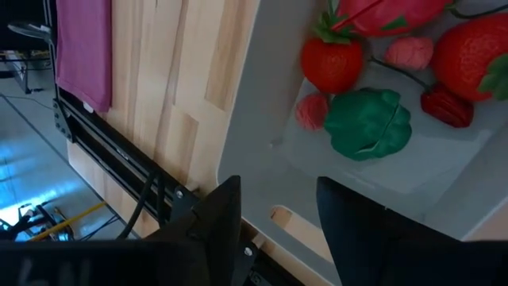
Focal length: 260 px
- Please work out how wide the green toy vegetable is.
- About 4.8 cm
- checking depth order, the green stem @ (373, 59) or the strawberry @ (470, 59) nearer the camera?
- The strawberry
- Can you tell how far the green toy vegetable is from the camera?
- About 14.4 cm
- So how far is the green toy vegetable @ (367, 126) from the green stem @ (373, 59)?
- About 5.7 cm
